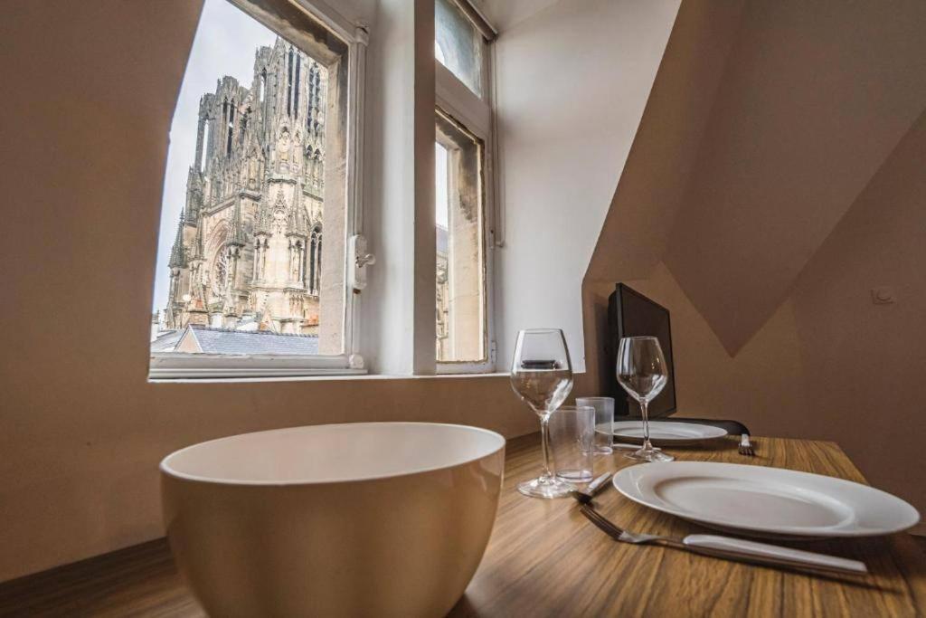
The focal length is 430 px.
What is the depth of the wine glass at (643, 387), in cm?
85.9
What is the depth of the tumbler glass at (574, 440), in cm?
71.2
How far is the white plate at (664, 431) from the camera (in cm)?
104.2
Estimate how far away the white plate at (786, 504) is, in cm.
50.8
